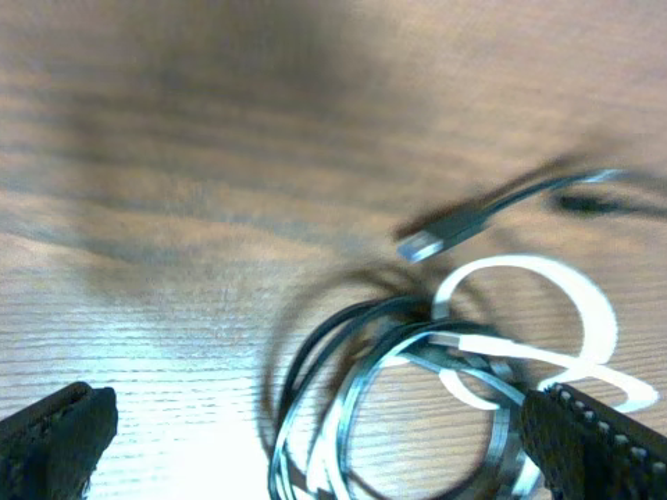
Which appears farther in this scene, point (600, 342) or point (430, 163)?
point (600, 342)

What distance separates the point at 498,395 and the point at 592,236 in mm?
94

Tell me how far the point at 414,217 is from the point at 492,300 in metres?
0.057

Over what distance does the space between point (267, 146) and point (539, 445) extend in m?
0.140

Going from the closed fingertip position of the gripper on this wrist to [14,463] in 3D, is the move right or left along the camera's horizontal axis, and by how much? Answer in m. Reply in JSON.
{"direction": "left", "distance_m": 0.044}

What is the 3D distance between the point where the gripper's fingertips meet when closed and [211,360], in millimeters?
98

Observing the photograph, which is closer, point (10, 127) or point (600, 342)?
point (10, 127)

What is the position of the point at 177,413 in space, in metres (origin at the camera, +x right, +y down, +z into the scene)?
(-0.062, 0.065, 0.178)

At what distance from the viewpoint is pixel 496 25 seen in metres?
0.209

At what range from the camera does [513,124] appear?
0.215 metres

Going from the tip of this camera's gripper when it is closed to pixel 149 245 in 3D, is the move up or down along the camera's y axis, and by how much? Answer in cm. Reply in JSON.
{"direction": "up", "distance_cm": 3.6}

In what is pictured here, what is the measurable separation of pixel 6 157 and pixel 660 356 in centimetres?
32.4

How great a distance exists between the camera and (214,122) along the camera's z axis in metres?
0.176

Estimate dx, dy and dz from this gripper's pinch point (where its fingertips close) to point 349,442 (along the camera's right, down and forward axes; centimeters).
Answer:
(1.0, 5.1, 10.4)

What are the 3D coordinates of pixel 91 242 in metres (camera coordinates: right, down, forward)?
(-0.090, -0.003, 0.165)

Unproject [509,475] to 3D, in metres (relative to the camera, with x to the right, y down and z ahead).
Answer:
(0.088, 0.113, 0.225)

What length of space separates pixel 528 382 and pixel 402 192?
0.114 meters

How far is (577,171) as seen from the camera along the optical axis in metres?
0.227

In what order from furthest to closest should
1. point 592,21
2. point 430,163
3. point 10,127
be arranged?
1. point 592,21
2. point 430,163
3. point 10,127

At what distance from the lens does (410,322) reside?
0.204 m

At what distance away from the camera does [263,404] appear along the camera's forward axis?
188mm

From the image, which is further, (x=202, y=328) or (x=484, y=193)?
(x=484, y=193)

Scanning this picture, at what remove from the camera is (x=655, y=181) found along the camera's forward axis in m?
0.243

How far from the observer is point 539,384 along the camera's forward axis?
227 mm

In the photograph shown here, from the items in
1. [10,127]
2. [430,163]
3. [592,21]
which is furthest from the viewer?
[592,21]

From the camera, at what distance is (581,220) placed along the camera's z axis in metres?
0.230

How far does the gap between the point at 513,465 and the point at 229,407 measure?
0.476 ft
